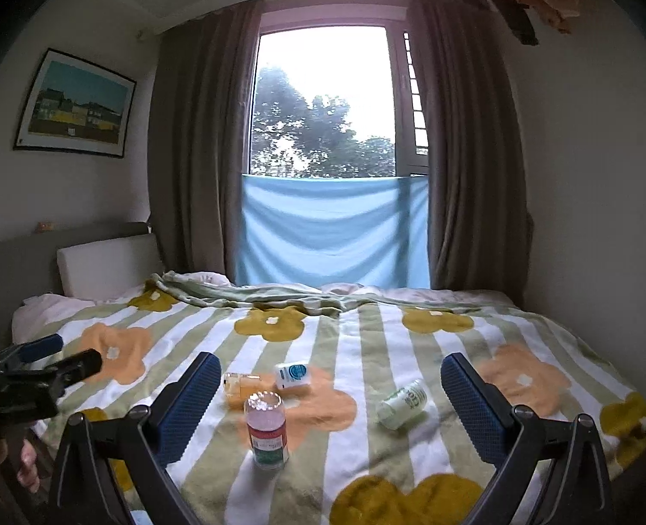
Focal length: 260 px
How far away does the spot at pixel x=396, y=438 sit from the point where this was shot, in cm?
37.2 centimeters.
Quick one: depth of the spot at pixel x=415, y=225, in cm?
138.0 centimeters.
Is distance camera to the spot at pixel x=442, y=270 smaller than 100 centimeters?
No.
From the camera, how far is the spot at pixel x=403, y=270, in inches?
57.0 inches.
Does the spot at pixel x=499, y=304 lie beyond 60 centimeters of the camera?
Yes.
